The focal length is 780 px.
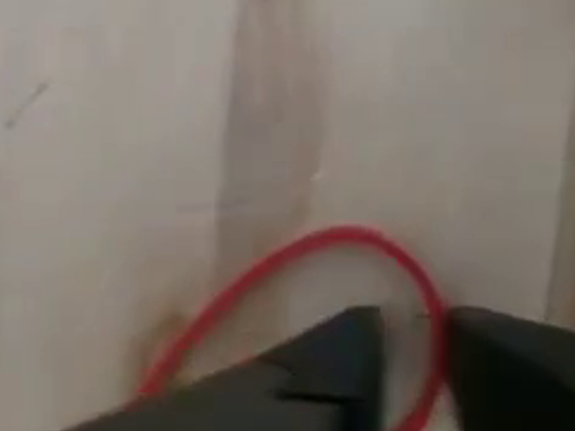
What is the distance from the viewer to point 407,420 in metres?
0.11

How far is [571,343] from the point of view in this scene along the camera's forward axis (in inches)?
3.06

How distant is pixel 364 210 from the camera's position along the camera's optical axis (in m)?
0.11

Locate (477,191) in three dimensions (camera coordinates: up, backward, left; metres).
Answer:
(0.003, -0.105, -0.026)

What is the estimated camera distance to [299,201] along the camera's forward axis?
0.11m

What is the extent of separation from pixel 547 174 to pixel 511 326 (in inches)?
1.00

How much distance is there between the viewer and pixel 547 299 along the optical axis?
106 mm

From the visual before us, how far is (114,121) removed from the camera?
10.9 cm

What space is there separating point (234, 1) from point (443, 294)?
4.9 cm

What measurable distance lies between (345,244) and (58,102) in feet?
0.14

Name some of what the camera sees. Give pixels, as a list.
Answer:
- red band (285, 275)

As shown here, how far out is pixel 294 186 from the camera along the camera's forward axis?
108mm

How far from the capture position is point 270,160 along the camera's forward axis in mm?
107

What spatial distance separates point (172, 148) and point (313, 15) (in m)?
0.03

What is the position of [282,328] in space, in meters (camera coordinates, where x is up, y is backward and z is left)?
(-0.016, -0.111, 0.000)
